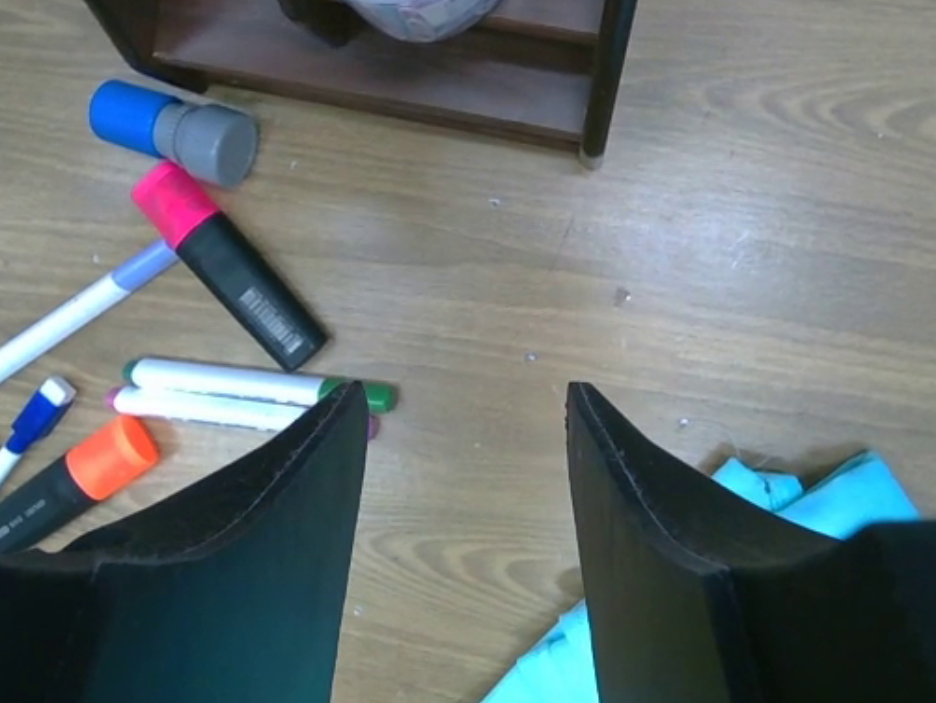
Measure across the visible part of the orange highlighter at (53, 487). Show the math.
Actual size ≈ 2.6 cm
Opposite edges: (42, 470), (74, 518)
Size in pixels = sqrt((74 - 42)^2 + (518 - 470)^2) = 58 px
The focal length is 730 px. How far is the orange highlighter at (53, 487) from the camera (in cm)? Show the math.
Depth = focal length * actual size / size in pixels = 730 * 2.6 / 58 = 32.7 cm
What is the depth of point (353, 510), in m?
0.14
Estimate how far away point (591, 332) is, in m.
0.31
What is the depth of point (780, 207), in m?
0.30
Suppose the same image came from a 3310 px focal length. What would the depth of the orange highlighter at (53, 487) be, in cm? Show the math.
Depth = focal length * actual size / size in pixels = 3310 * 2.6 / 58 = 148.4 cm
